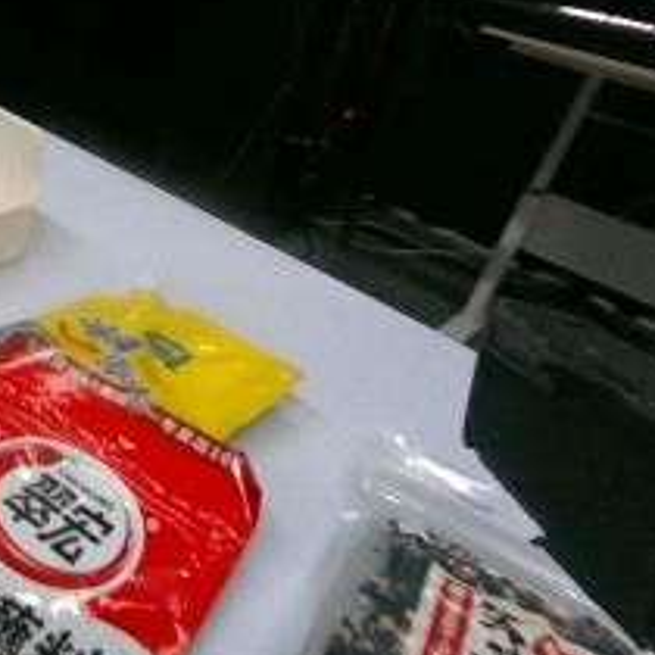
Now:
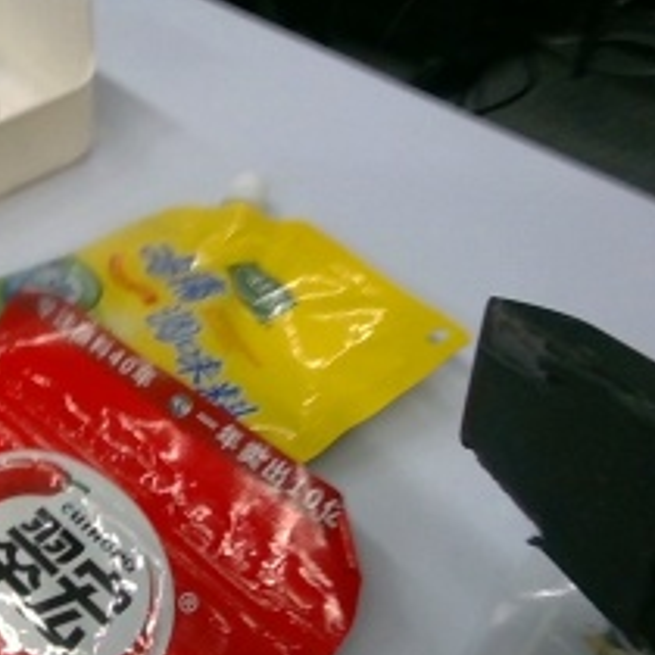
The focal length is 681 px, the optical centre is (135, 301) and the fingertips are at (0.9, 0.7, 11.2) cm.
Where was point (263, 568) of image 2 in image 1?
[201, 502]
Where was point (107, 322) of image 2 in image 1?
[72, 359]
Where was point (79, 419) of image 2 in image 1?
[61, 416]
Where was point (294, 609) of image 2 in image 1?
[224, 524]
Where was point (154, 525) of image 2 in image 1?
[123, 481]
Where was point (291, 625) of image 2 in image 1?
[223, 534]
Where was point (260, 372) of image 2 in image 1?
[173, 397]
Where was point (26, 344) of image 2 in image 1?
[18, 365]
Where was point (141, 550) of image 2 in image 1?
[117, 496]
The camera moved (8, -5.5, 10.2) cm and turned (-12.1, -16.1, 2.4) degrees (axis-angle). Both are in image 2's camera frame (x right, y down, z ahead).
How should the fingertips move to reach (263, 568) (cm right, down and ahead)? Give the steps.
Match in image 1: (201, 502)
Lens distortion: small
Corrected for the turn = (201, 502) rotated by (12.1, 16.1, -2.4) degrees = (405, 353)
Parallax in y = 353 − 568 = -215 px
Pixels from centre = 353 − 301 = 52 px
Depth = (focal length × move down − pixels from centre × move ahead) / parallax = (681 × (-5.5) − 52 × 10.2) / (-215) = (-3745.5 − 530.4) / (-215) = -4275.9 / (-215) = 19.9 cm
Right of the camera = (x − centre x) × depth / focal length = (263 − 135) × 19.9 / 681 = 3.7 cm
Down from the camera = (y − centre y) × depth / focal length = (568 − 301) × 19.9 / 681 = 7.8 cm
Offset = (right, down, depth) − fingertips = (3.7, 7.8, 19.9) − (0.9, 0.7, 11.2) = (2.8, 7.1, 8.7) cm
Would closing now pinch that exact spot? no
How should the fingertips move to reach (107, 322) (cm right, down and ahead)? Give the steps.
Match in image 1: (72, 359)
Lens distortion: small
Corrected for the turn = (72, 359) rotated by (12.1, 16.1, -2.4) degrees = (265, 212)
Parallax in x = 265 − 107 = 158 px
Pixels from centre = 265 − 135 = 130 px
Depth = (focal length × move right − pixels from centre × move ahead) / parallax = (681 × 8 − 130 × 10.2) / 158 = (5448 − 1326) / 158 = 4122 / 158 = 26.1 cm
Right of the camera = (x − centre x) × depth / focal length = (107 − 135) × 26.1 / 681 = -1.1 cm
Down from the camera = (y − centre y) × depth / focal length = (322 − 301) × 26.1 / 681 = 0.8 cm
Offset = (right, down, depth) − fingertips = (-1.1, 0.8, 26.1) − (0.9, 0.7, 11.2) = (-2.0, 0.1, 14.9) cm
Would closing now pinch that exact spot? no
